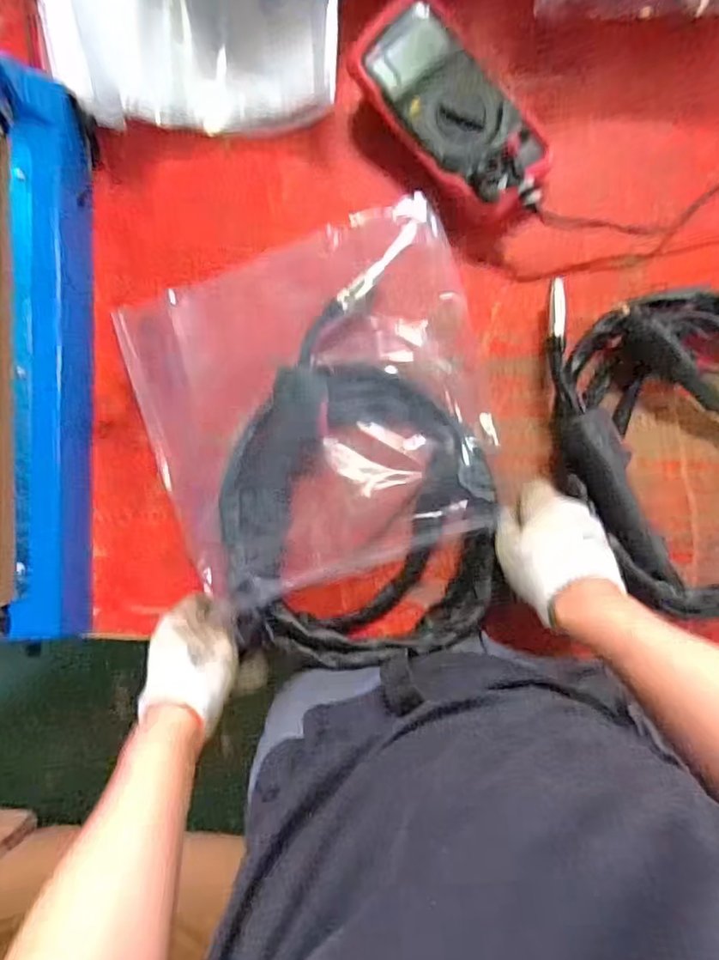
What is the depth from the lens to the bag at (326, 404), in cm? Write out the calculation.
Opposite edges: (156, 464), (475, 354)
True span parallel to the image plane ~ 32.2 cm
Span in the image = sqrt((475 - 156)**2 + (464 - 354)**2) = 337 px
Focal length ~ 630 px
Distance = focal length * true span / span in the image = 630 * 32.2 / 337 = 60.2 cm
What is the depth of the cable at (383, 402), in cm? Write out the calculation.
Opposite edges: (402, 234), (399, 653)
True span parallel to the image plane ~ 38.5 cm
Span in the image = sqrt((402 - 399)**2 + (653 - 234)**2) = 419 px
Distance = focal length * true span / span in the image = 630 * 38.5 / 419 = 57.9 cm
